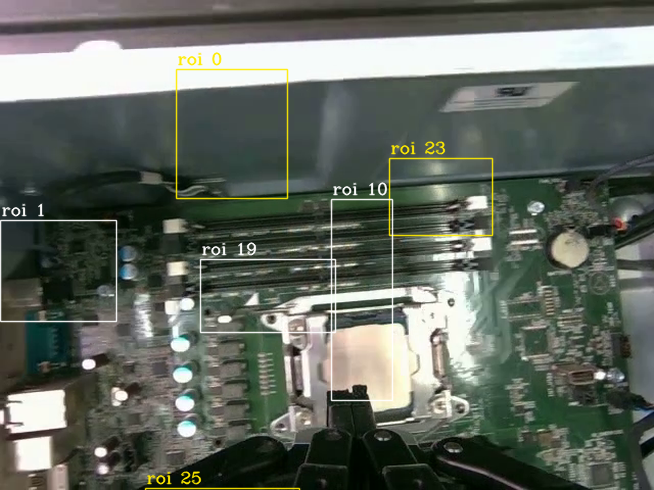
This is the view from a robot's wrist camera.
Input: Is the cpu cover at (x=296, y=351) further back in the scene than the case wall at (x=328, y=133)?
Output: yes
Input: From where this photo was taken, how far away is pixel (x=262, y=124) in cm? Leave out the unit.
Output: 11.8
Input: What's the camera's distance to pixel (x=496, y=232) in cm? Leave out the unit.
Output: 21.8
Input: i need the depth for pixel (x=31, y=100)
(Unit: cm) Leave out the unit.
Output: 6.1
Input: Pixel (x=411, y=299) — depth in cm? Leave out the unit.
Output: 21.0
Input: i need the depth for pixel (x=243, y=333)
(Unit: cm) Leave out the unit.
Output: 20.7
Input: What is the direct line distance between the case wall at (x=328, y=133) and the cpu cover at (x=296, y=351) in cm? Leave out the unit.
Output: 11.8
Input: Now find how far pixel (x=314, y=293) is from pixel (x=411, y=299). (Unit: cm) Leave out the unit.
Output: 5.0
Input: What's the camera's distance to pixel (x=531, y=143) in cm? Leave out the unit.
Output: 15.6
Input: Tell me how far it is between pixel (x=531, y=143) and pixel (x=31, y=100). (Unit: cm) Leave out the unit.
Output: 15.8
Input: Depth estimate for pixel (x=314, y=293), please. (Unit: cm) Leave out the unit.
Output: 20.9
